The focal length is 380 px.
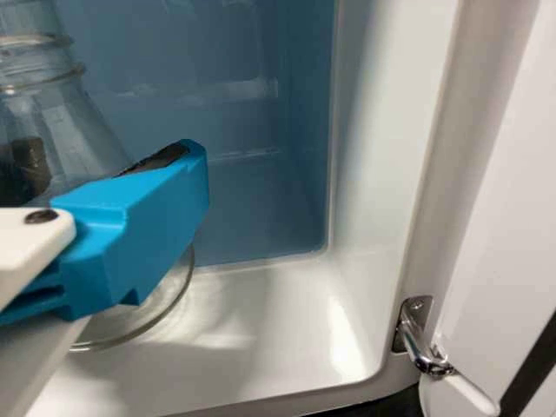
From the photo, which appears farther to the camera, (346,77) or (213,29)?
(213,29)

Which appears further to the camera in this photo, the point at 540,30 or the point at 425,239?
the point at 425,239

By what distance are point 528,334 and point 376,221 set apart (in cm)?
6.1

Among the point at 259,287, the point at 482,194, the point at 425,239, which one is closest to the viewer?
the point at 482,194

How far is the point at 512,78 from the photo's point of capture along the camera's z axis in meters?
0.089

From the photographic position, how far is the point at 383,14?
0.391ft

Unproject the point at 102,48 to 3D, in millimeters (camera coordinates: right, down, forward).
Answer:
(-117, -110, 262)

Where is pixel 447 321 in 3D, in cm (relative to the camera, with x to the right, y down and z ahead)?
(6.1, 3.9, 13.4)

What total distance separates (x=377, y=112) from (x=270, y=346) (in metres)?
0.122

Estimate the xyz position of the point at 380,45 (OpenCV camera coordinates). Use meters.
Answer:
(0.035, -0.053, 0.124)

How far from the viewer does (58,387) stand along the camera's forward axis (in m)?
0.178

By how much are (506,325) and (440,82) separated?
0.239 ft

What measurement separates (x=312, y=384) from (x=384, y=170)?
102 mm

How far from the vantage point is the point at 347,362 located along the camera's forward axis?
0.586ft

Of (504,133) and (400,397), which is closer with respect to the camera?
(504,133)

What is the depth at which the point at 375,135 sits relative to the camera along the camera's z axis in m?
0.139

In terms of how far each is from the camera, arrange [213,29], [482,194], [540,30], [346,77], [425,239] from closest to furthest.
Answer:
1. [540,30]
2. [482,194]
3. [425,239]
4. [346,77]
5. [213,29]

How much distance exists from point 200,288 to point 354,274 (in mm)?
90

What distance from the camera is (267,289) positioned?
217 millimetres

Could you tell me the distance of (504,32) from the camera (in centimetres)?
8.6

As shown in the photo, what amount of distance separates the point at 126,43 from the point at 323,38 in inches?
6.09

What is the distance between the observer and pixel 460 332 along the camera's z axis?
13.0 cm

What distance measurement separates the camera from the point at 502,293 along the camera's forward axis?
11.0 centimetres
